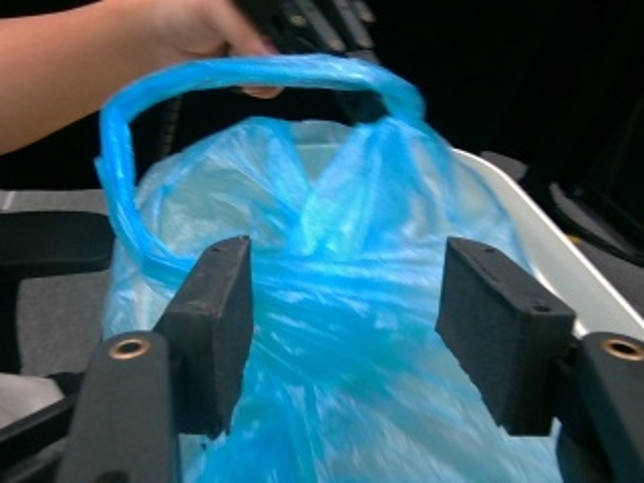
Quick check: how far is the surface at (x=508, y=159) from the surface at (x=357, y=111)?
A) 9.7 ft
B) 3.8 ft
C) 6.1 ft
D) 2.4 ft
C)

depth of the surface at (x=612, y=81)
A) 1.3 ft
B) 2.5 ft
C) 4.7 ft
C)

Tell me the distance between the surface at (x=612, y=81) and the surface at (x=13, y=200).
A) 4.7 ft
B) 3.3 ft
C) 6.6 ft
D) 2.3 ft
C)

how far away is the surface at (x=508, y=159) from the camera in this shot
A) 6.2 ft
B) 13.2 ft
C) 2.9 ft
A)

